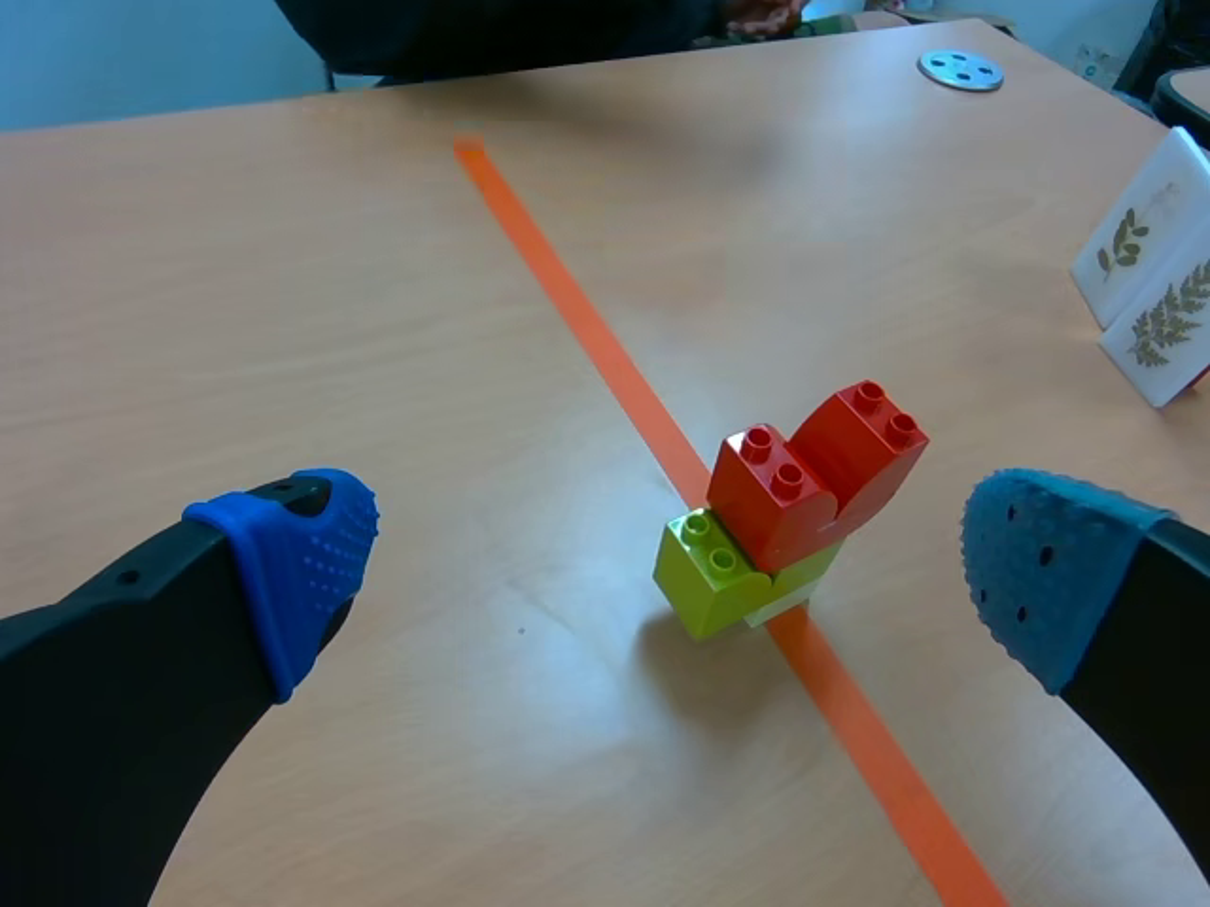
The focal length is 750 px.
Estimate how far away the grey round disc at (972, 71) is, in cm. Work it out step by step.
True size ≈ 7.0 cm
Opposite edges: (917, 64), (1003, 75)
Size in the image = sqrt((1003 - 917)^2 + (75 - 64)^2) = 87 px
Depth = focal length * true size / size in the image = 750 * 7.0 / 87 = 60.3 cm
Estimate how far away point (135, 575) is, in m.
0.076
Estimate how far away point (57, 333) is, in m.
0.343
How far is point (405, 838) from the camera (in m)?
0.235
